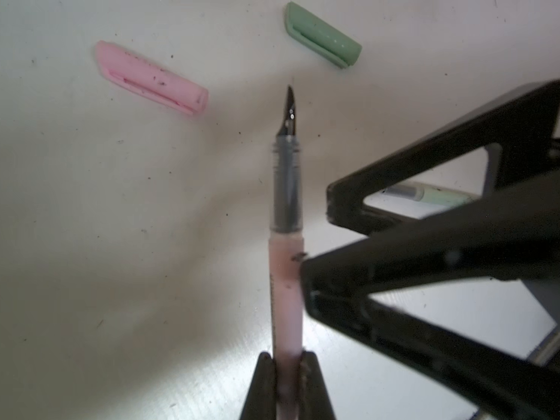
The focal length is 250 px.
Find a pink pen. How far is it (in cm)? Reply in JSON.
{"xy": [287, 223], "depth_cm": 7.6}
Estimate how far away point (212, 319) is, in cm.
14.6
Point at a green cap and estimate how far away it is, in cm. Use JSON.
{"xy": [306, 29], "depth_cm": 17.1}
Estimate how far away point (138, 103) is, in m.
0.144
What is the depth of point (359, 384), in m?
0.170
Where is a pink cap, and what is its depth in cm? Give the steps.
Location: (132, 72)
Opposite edges: (141, 95), (155, 66)
Apparent span = sqrt((155 - 141)^2 + (95 - 66)^2) = 32 px
Actual span ≈ 1.7 cm
Distance from the camera = focal length * actual span / apparent span = 250 * 1.7 / 32 = 13.3 cm
